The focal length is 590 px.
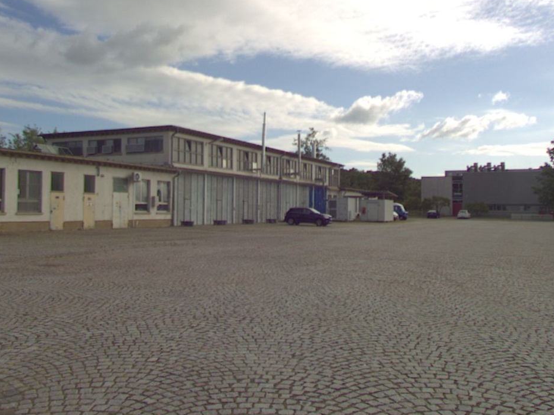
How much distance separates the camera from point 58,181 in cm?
3440

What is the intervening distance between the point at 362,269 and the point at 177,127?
104 ft

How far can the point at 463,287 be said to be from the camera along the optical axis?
437 inches

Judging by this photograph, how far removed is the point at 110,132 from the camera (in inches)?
1784

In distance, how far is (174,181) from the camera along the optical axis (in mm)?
43557

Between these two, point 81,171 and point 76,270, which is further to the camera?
point 81,171

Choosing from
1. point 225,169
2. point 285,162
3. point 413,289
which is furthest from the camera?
point 285,162

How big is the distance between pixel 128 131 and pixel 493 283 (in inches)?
1441

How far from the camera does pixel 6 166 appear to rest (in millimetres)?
29865

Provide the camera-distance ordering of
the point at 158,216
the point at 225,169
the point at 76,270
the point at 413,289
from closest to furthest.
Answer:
the point at 413,289 → the point at 76,270 → the point at 158,216 → the point at 225,169

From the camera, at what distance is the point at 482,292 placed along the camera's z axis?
10544 millimetres

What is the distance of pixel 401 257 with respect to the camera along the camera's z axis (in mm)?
19383

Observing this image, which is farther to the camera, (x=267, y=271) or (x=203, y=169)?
(x=203, y=169)

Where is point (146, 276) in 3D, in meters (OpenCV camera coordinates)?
(-2.62, 1.33, 11.88)

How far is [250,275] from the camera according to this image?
12333 millimetres

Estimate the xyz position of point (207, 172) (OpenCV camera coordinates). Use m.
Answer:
(-5.77, -2.81, 48.87)

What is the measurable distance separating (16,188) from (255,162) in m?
29.5

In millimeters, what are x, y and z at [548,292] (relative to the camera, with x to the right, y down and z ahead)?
(4941, 1506, 11095)

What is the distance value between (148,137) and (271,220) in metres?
19.6

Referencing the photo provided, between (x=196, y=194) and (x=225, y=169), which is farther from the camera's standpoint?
(x=225, y=169)

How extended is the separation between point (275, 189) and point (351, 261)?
147 ft

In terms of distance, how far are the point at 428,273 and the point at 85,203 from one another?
2609 centimetres

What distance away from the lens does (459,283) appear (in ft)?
39.4
